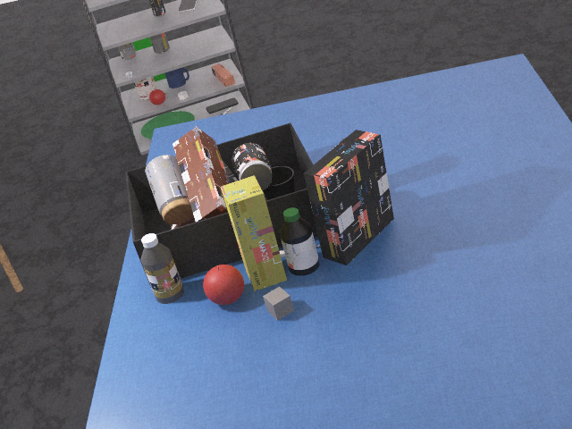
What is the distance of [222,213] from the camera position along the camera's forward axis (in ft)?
5.331

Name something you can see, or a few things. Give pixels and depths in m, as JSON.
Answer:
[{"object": "jar", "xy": [169, 189], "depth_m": 1.662}]

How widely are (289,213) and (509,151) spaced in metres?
0.578

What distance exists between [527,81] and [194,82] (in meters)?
1.852

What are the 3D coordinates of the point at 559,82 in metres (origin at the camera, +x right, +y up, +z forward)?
(1.111, 0.536, 3.246)

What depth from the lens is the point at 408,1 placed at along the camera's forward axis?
431.2 centimetres

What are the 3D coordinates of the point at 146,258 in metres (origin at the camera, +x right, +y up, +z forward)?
(-0.272, -0.086, 1.550)

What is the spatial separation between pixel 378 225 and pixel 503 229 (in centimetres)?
24.7

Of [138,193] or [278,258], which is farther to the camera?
[138,193]

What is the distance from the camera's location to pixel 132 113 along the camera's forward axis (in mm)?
3425

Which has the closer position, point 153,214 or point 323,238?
point 323,238

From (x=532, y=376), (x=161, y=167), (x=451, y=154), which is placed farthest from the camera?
(x=451, y=154)

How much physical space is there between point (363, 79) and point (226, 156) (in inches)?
75.06

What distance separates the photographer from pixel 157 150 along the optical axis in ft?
7.072

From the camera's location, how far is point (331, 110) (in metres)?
2.137

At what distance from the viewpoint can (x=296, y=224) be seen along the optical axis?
1.533m

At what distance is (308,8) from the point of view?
4.540 m

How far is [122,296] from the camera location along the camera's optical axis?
1652 millimetres
